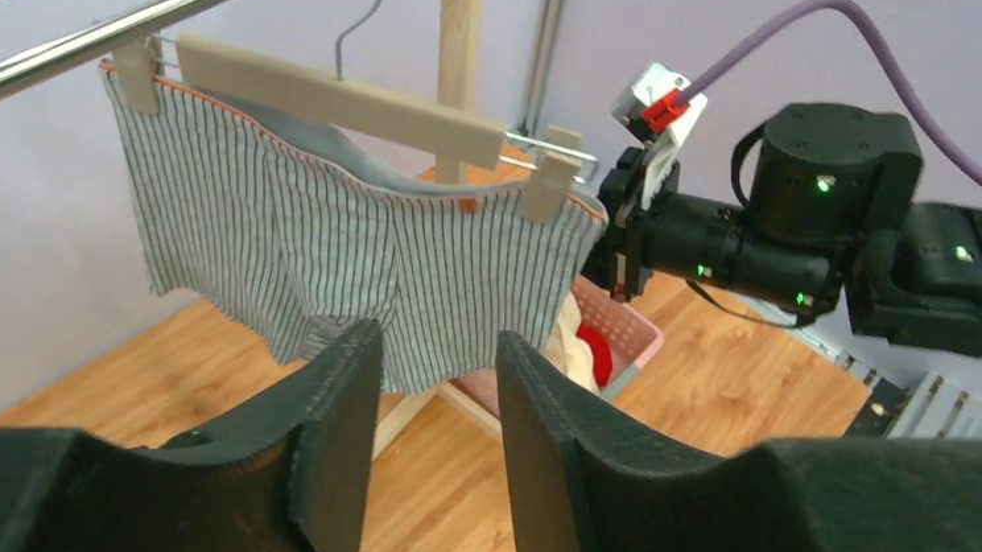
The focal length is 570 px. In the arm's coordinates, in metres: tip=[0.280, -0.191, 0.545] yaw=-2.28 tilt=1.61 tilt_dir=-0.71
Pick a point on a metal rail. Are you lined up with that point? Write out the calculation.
Metal rail: pixel (99, 42)
Going straight down, the gripper lands: below the image
Offset right in the image ≈ -0.115 m
Offset up in the image ≈ 0.099 m
Image right, in the arm's axes = (cos(yaw), sin(yaw)) = (cos(-2.28), sin(-2.28)) = (-0.651, -0.759)
Image up, in the arm's axes = (-sin(yaw), cos(yaw)) = (0.759, -0.651)
Move = offset right · image right + offset up · image up = -0.115 · (-0.651, -0.759) + 0.099 · (0.759, -0.651) = (0.150, 0.023) m
New position = tip + move = (0.280, -0.191) + (0.150, 0.023) = (0.430, -0.168) m
Length of the move = √(0.150² + 0.023²) = 0.152 m
Lined up (within 0.02 m)? 0.152 ≥ 0.02, so no
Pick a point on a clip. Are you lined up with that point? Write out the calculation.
Clip: pixel (547, 181)
Going straight down, the gripper lands: below the image
Offset right in the image ≈ 0.059 m
Offset up in the image ≈ 0.144 m
Image right, in the arm's axes = (cos(yaw), sin(yaw)) = (cos(-2.28), sin(-2.28)) = (-0.651, -0.759)
Image up, in the arm's axes = (-sin(yaw), cos(yaw)) = (0.759, -0.651)
Move = offset right · image right + offset up · image up = 0.059 · (-0.651, -0.759) + 0.144 · (0.759, -0.651) = (0.071, -0.139) m
New position = tip + move = (0.280, -0.191) + (0.071, -0.139) = (0.351, -0.330) m
Length of the move = √(0.071² + (-0.139)²) = 0.156 m
Lined up (within 0.02 m)? 0.156 ≥ 0.02, so no
